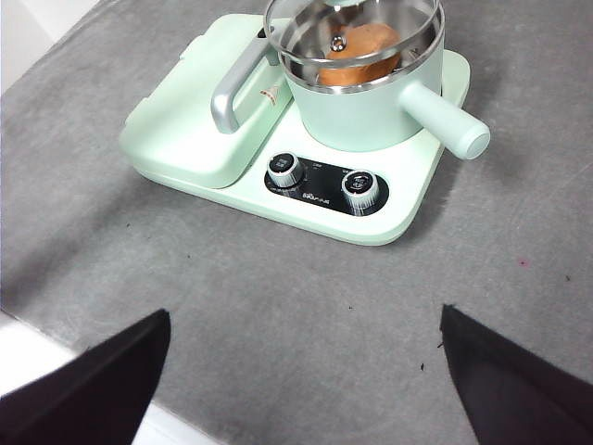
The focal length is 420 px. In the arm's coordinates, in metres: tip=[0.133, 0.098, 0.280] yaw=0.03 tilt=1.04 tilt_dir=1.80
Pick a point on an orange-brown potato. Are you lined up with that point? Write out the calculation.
Orange-brown potato: at (363, 44)
Where the gripper would land if lowered straight down: below the image
Offset right in the image: about 0.019 m
Offset up in the image: about 0.310 m
Image right, in the arm's axes = (cos(yaw), sin(yaw)) = (cos(0.03), sin(0.03)) = (1.000, 0.030)
Image up, in the arm's axes = (-sin(yaw), cos(yaw)) = (-0.030, 1.000)
Move = offset right * image right + offset up * image up = 0.019 * (1.000, 0.030) + 0.310 * (-0.030, 1.000) = (0.010, 0.311) m
Goal = tip + move = (0.133, 0.098) + (0.010, 0.311) = (0.143, 0.409) m
Distance to move = sqrt(0.010^2 + 0.311^2) = 0.311 m
Lined up (within 0.02 m)? 0.311 >= 0.02, so no
